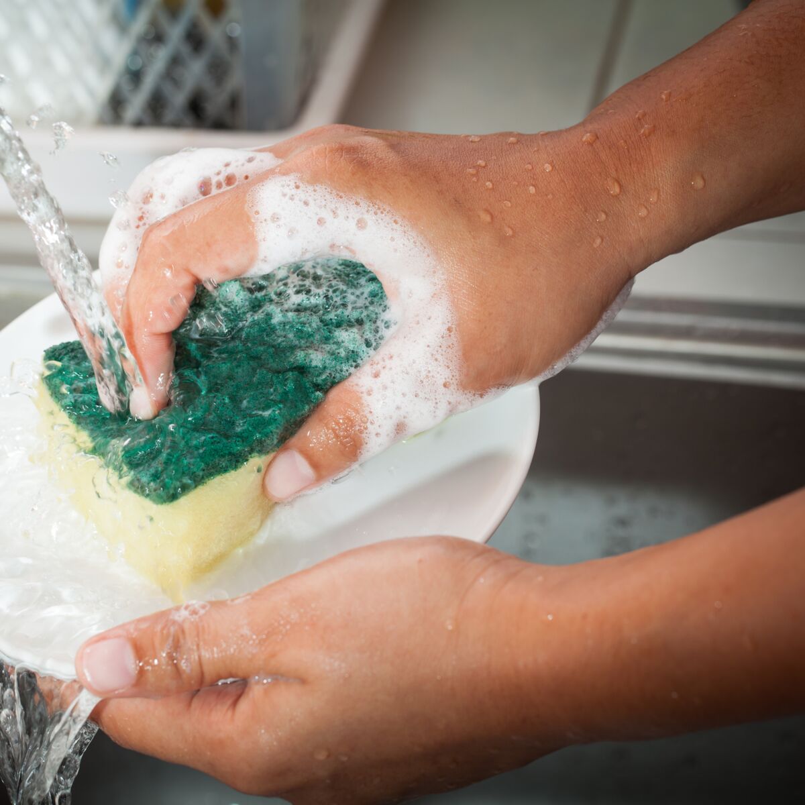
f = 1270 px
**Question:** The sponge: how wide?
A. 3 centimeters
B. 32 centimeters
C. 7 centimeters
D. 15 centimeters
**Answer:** C. 7 centimeters

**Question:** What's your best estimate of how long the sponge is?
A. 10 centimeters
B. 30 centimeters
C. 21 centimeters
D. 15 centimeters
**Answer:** A. 10 centimeters

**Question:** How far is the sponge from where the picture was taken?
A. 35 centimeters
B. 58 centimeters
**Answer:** A. 35 centimeters

